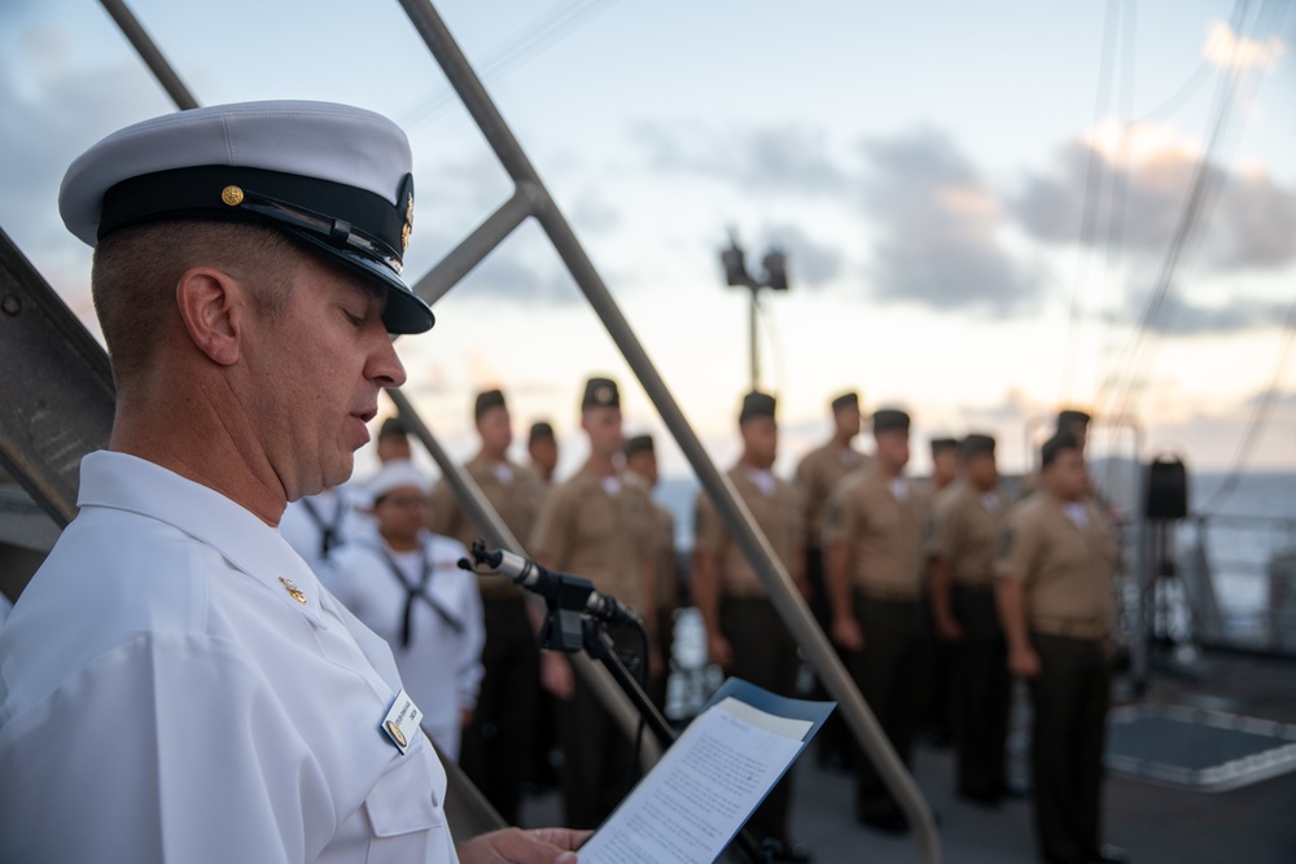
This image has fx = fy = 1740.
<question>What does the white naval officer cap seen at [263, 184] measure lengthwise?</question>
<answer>Estimated 24cm.</answer>
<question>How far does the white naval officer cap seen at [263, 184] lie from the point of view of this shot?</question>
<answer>The white naval officer cap seen at [263, 184] sits about 123cm away.</answer>
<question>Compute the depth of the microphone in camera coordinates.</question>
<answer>The depth is 159cm.</answer>
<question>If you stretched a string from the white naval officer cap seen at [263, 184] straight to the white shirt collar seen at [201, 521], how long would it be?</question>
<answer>Estimated: 24cm.</answer>
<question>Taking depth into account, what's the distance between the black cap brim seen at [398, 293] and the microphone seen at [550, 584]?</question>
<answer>It comes to 41cm.</answer>
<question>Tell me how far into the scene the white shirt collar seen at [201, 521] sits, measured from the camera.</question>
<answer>I'd say 117cm.</answer>
